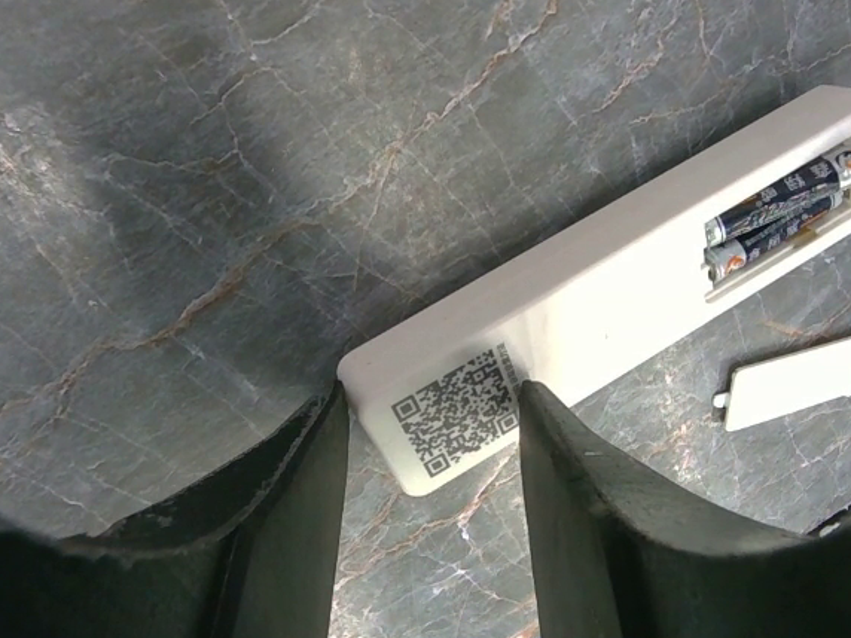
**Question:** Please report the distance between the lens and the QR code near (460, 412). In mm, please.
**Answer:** The camera is 143 millimetres from the QR code near (460, 412).

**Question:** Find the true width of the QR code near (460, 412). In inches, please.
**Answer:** About 1.1 inches.

